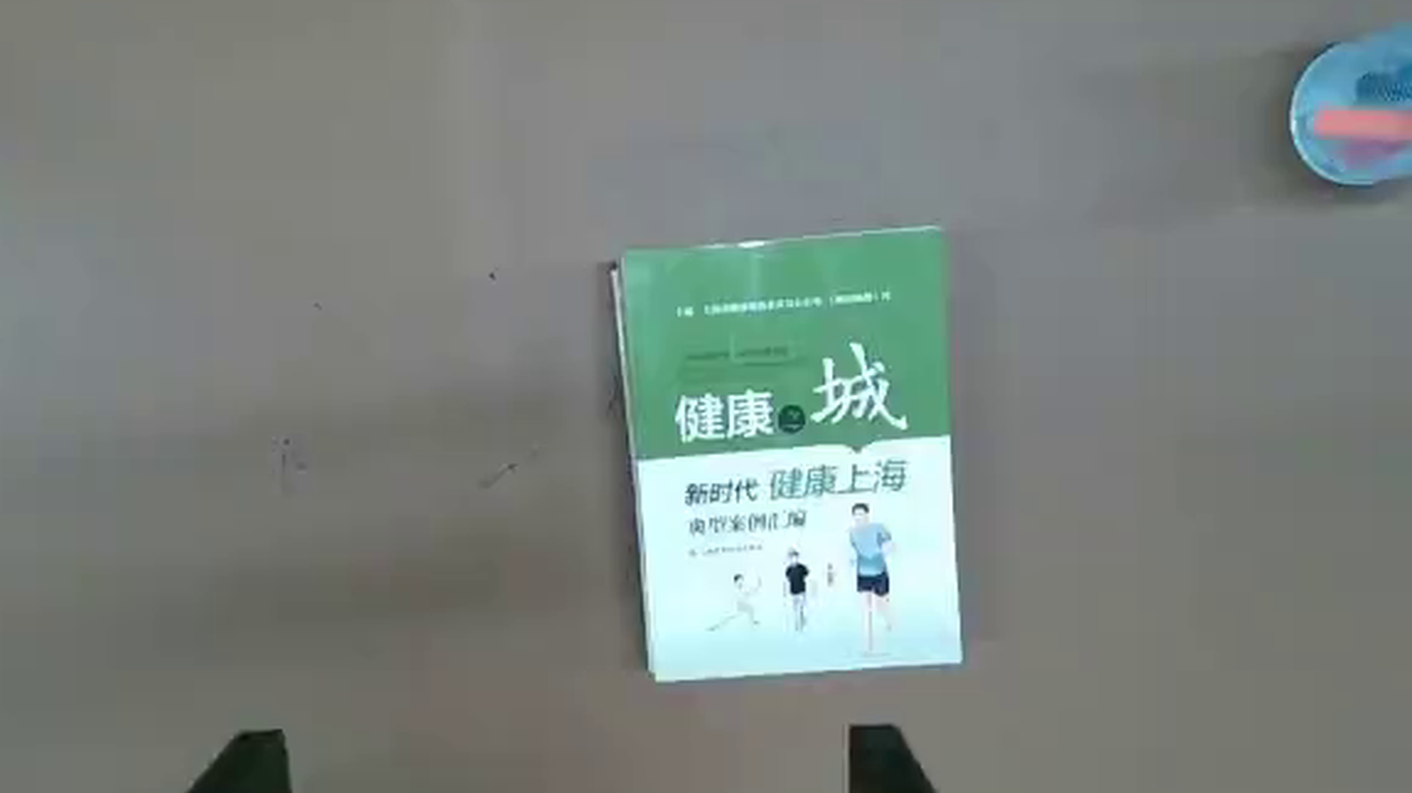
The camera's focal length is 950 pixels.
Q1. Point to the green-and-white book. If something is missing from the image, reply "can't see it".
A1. (796,450)

